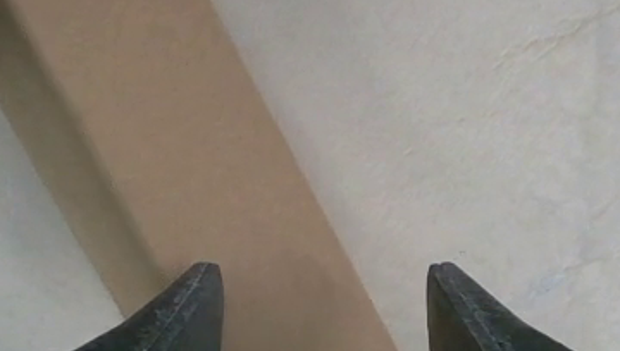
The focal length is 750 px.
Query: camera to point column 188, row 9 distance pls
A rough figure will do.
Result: 18 centimeters.
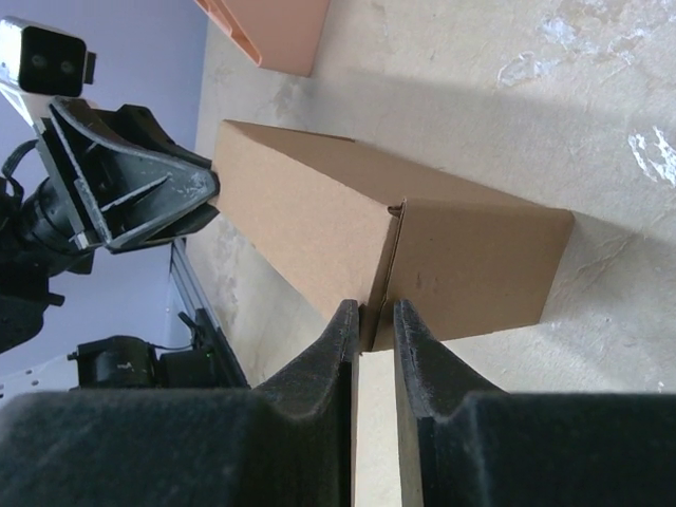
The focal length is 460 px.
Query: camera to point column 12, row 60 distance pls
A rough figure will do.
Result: 31 centimeters.
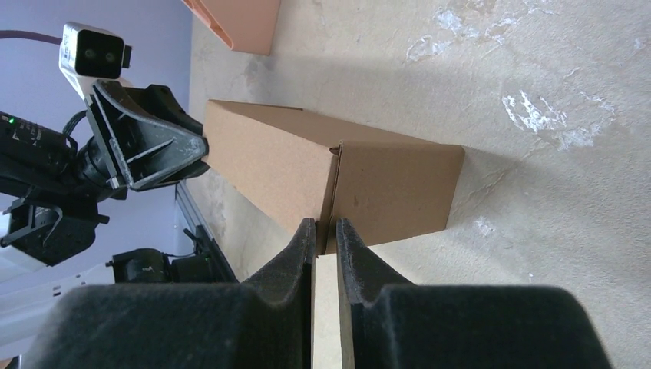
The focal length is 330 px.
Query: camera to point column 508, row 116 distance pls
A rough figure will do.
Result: 17 centimeters.
